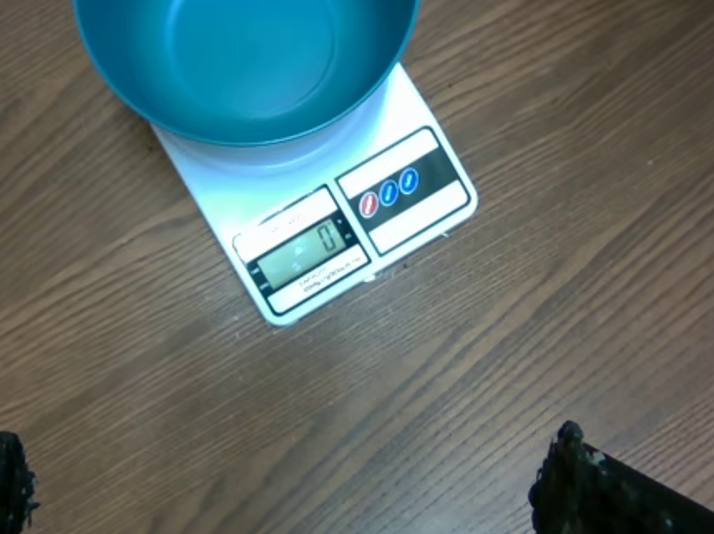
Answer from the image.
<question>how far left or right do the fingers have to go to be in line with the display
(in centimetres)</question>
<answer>Approximately 1.6 centimeters right.</answer>
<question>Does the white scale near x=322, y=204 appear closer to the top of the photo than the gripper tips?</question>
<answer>Yes.</answer>
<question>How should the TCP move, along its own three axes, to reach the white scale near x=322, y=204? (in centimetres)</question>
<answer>The gripper should go 1.8 centimeters right, 3.5 centimeters down and 24.3 centimeters forward.</answer>
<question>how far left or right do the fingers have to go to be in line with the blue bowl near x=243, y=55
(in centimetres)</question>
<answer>Approximately 3.0 centimeters left.</answer>
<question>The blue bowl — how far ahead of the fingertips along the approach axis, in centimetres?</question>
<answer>Still 27.4 centimeters.</answer>
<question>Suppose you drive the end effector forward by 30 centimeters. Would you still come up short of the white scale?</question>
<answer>no</answer>
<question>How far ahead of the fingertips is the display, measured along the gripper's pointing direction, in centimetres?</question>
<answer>The display is 23.3 centimeters ahead.</answer>
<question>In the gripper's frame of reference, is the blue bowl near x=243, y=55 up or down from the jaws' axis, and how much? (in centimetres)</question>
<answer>The up/down move of the end effector in its own frame that lines it up with the blue bowl near x=243, y=55 is 4.8 centimeters up.</answer>
